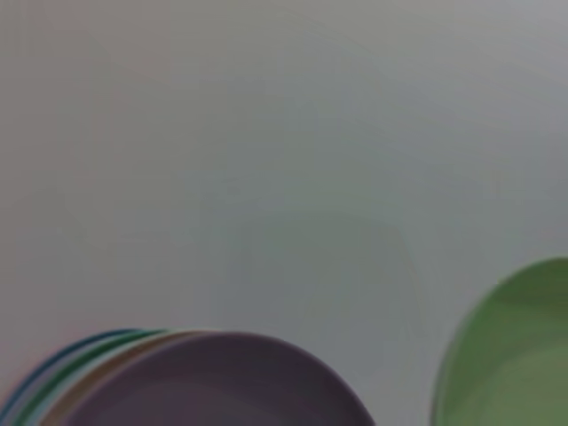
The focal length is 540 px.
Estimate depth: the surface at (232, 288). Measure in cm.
48.6 centimetres

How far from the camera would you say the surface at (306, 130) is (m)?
0.535 metres

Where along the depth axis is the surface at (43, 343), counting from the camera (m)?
0.435 metres

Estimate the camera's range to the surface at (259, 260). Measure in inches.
19.6 inches

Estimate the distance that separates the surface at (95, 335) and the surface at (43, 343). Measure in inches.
1.5 inches

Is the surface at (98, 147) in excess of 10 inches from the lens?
Yes

